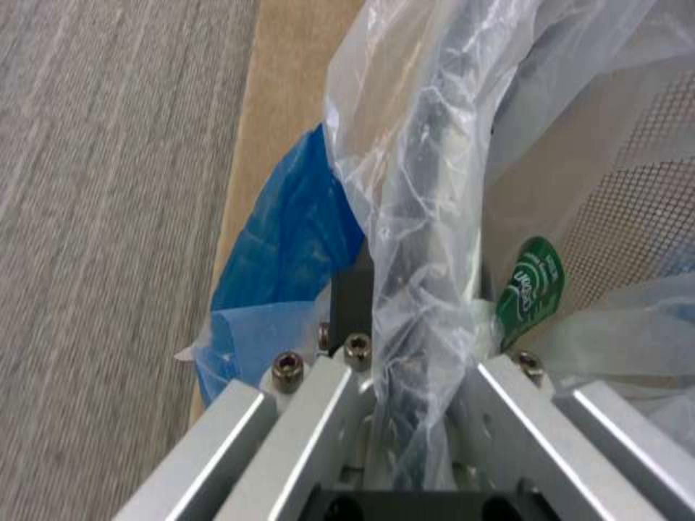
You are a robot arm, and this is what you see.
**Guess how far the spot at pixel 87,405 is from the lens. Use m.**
0.371 metres

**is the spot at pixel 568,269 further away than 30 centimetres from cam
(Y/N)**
N

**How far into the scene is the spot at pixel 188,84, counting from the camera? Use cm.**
52.1 centimetres

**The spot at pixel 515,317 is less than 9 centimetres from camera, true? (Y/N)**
N

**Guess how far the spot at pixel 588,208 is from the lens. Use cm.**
21.0 centimetres

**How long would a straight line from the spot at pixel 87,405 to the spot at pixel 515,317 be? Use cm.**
41.9 centimetres

